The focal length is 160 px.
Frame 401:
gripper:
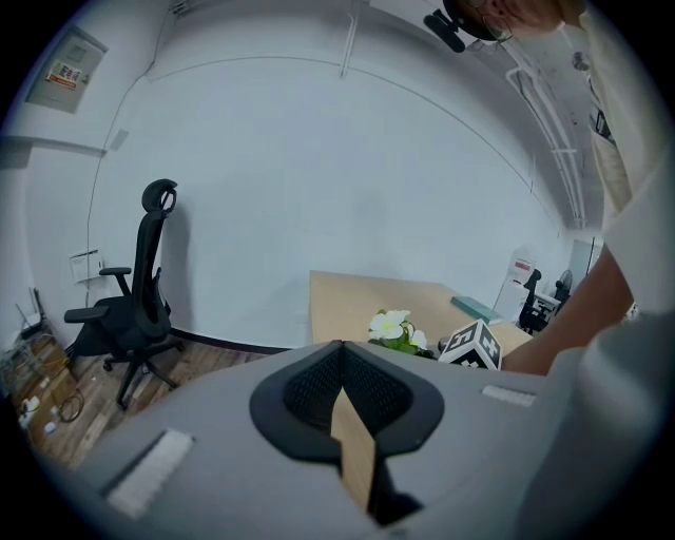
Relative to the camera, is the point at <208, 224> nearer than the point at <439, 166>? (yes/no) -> Yes
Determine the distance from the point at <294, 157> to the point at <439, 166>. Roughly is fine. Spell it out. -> Ninety-four centimetres
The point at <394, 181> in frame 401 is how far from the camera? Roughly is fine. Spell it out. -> Eighty-seven centimetres
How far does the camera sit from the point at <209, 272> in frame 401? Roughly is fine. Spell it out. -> Eighty-four centimetres
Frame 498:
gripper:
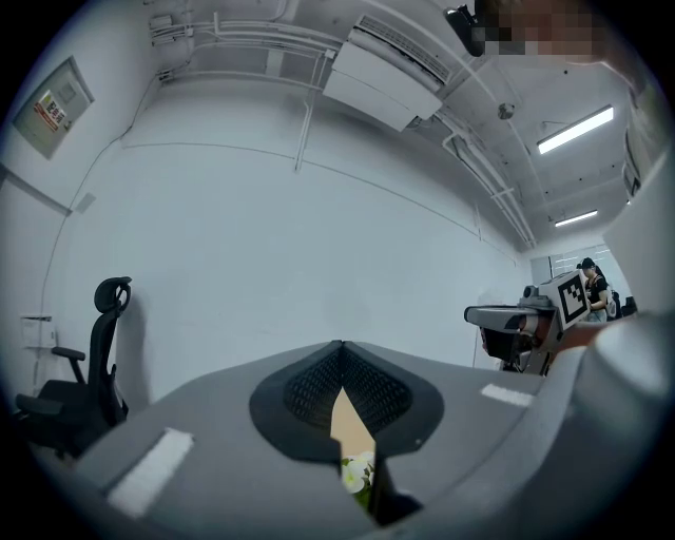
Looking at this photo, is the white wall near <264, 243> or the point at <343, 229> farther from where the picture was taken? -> The point at <343, 229>
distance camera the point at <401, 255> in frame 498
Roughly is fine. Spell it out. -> One hundred fifteen centimetres
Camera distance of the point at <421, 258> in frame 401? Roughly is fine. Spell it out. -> One hundred five centimetres
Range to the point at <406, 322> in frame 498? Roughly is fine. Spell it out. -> One hundred nine centimetres
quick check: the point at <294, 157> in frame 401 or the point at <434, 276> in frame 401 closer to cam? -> The point at <294, 157> in frame 401
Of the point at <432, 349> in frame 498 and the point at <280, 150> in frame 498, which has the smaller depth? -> The point at <280, 150> in frame 498
